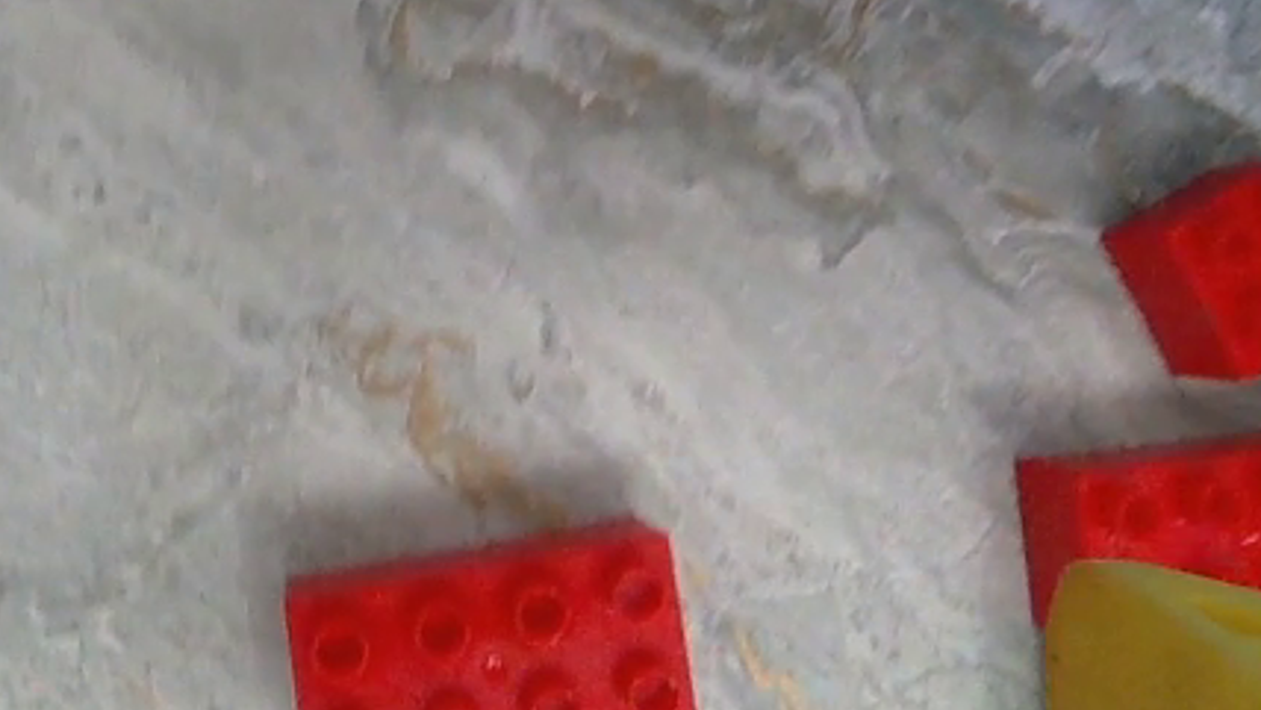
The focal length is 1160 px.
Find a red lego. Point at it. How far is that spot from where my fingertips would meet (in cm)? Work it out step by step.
Where the fingertips would meet: pixel (487, 634), depth: about 9.3 cm
Red lego: pixel (487, 655), depth: about 18.5 cm
Forward = object depth - fingertip depth = 18.5 - 9.3 = 9.2 cm
Right of the fingertips: about 0.1 cm
Down from the fingertips: about 3.8 cm
Straight-line distance = sqrt(forward^2 + right^2 + down^2) = sqrt(9.2^2 + 0.1^2 + 3.8^2) = 10.0 cm
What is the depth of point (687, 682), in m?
0.188
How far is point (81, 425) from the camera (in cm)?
19.7
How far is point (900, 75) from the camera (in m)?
0.225
